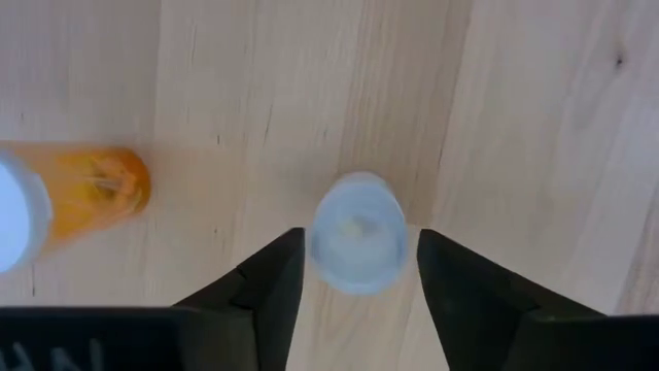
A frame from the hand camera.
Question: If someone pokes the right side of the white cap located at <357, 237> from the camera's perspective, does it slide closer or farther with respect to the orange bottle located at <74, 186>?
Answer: closer

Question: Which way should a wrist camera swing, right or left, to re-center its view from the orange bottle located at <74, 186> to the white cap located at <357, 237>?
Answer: right

